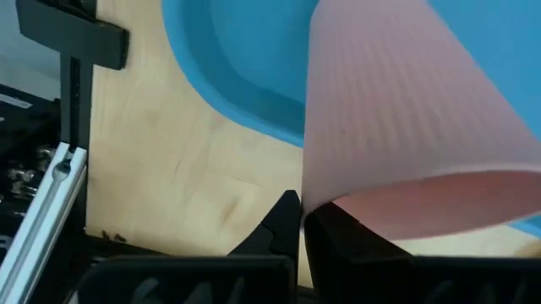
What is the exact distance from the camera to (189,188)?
24.2 centimetres

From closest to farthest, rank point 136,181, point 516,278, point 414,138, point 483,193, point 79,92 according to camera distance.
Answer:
point 516,278 < point 414,138 < point 483,193 < point 79,92 < point 136,181

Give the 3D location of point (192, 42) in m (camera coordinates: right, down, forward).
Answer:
(-0.044, -0.062, 0.151)

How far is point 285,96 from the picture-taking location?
185 mm

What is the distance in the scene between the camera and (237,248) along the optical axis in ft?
0.20

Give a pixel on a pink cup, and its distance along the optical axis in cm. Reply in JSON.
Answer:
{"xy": [406, 127], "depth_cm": 7.6}

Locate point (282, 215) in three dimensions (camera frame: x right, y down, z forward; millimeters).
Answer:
(4, 18, 81)

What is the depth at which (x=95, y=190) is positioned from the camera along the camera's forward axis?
242 millimetres

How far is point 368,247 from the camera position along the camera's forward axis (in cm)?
6.2

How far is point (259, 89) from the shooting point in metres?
0.18

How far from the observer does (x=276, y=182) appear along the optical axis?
236 mm

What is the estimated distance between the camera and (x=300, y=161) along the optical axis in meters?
0.22

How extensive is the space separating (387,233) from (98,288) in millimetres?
118

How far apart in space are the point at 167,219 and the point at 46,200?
9.8 cm

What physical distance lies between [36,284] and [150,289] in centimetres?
26.9

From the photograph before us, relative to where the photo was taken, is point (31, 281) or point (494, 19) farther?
point (31, 281)

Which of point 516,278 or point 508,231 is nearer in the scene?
point 516,278

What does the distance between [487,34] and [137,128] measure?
23.8 cm
